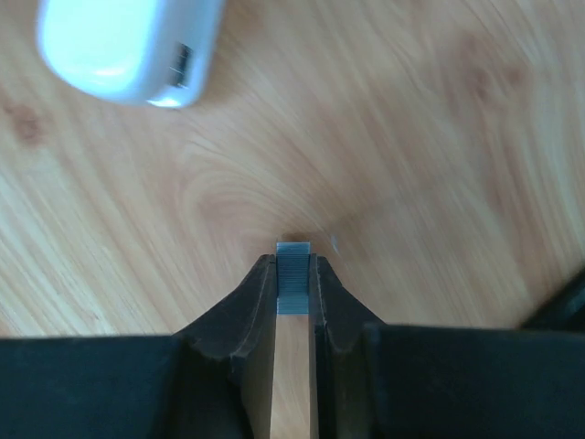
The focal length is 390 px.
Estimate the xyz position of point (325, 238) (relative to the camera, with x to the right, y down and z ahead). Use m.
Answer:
(0.013, 0.007, 0.153)

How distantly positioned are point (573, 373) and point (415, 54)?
0.12 m

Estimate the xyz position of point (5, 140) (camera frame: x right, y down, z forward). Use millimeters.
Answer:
(-111, -31, 149)

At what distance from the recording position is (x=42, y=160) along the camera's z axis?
0.15 meters

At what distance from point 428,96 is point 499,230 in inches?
2.26

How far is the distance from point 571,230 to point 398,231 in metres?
0.06

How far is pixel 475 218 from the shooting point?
0.480 feet

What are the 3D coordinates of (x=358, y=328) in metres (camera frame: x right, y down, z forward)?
(0.013, 0.022, 0.078)

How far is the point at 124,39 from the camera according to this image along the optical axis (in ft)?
0.29

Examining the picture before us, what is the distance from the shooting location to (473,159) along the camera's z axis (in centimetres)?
14.0

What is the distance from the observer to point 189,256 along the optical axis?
159 mm

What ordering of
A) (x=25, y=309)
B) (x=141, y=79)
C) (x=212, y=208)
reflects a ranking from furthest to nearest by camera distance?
(x=25, y=309), (x=212, y=208), (x=141, y=79)

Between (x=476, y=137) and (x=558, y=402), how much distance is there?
0.408 ft

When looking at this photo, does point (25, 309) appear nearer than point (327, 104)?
No

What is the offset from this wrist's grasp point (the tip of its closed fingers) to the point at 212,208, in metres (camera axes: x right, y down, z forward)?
(-0.024, -0.022, 0.003)

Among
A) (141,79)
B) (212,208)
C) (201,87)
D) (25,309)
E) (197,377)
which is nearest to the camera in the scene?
(197,377)

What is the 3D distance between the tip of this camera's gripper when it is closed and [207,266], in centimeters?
3.0

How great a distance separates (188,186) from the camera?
15.0 cm

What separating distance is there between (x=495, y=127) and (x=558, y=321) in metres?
0.08

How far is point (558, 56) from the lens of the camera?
5.04 inches

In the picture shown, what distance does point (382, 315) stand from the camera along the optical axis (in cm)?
16.1

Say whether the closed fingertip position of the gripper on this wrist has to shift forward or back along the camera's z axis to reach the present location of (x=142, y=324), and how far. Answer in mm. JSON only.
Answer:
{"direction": "forward", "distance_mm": 21}

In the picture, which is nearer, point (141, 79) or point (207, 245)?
point (141, 79)

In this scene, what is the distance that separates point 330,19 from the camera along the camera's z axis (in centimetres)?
12.9

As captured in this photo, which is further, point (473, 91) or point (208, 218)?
point (208, 218)

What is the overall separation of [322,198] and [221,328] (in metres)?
0.08

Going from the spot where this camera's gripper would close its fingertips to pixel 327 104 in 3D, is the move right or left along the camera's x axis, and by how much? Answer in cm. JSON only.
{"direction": "right", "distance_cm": 1.9}
